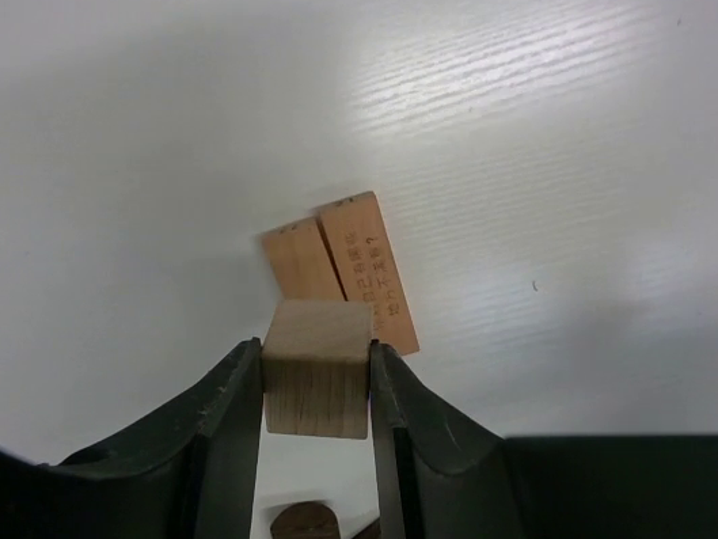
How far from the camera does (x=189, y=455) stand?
76 mm

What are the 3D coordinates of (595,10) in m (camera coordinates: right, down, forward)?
(0.094, -0.103, 0.216)

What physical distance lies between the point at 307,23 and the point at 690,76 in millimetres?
160

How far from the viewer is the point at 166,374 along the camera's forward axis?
0.832 ft

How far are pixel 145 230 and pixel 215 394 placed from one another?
0.503ft

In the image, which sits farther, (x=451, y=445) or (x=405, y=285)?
(x=405, y=285)

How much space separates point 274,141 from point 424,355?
0.399ft

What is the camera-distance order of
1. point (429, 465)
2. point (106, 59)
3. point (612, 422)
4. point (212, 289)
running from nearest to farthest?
point (429, 465), point (106, 59), point (212, 289), point (612, 422)

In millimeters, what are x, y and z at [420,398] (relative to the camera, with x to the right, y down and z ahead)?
(11, 24, 98)

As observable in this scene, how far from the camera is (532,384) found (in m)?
0.268

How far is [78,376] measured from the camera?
251mm

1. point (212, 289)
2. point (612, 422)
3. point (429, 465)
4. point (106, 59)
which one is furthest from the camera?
point (612, 422)

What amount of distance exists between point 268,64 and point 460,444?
18.3 centimetres

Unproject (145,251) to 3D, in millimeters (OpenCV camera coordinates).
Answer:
(-95, -8, 234)

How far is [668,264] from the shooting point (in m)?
0.252

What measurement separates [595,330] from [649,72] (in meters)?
0.117

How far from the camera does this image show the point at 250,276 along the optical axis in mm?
241

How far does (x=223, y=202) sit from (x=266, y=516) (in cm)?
17.3

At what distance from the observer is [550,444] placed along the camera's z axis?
34 mm

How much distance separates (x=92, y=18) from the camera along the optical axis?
0.204 m

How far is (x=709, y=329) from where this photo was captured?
10.41 inches

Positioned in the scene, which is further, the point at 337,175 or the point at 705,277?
the point at 705,277
